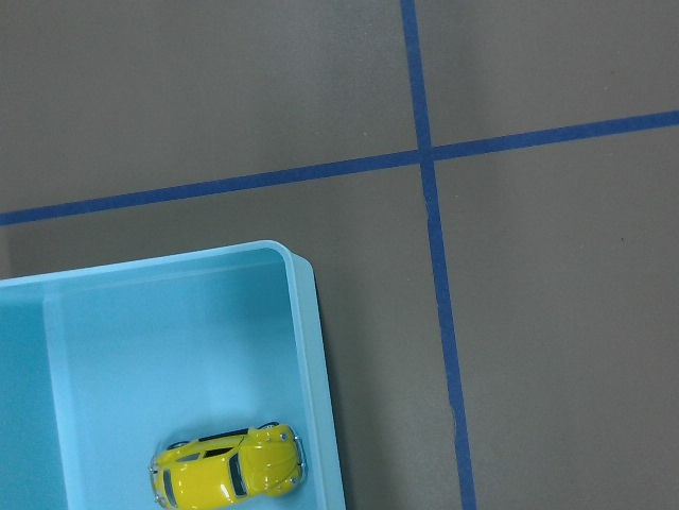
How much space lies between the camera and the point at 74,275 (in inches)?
11.20

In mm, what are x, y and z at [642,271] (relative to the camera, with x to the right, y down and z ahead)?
(217, 13, 350)

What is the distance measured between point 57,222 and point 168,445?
0.203 m

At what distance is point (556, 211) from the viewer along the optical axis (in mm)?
357

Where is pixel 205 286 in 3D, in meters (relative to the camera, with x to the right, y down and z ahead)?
(-0.106, 0.026, 0.385)

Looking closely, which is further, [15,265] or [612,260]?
[15,265]

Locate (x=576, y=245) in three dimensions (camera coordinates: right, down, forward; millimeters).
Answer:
(172, -5, 355)

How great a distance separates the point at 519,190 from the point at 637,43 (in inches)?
5.27

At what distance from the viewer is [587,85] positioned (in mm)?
355

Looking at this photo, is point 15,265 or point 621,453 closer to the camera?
point 621,453

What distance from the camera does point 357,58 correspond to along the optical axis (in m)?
0.375

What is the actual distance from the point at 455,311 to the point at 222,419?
0.198 metres

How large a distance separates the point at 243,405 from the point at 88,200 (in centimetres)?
20.9

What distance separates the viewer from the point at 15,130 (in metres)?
0.409

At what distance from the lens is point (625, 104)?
35.2 centimetres

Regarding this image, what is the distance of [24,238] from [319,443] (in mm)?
307

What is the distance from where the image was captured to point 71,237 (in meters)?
0.402

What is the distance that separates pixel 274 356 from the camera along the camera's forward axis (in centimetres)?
37.8

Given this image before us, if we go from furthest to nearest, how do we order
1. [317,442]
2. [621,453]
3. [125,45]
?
[125,45]
[621,453]
[317,442]

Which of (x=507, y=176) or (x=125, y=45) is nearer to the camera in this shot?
(x=507, y=176)

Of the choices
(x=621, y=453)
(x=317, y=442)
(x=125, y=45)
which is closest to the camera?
(x=317, y=442)

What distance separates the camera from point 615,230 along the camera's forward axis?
35.2cm

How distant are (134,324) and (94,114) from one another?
0.574 ft
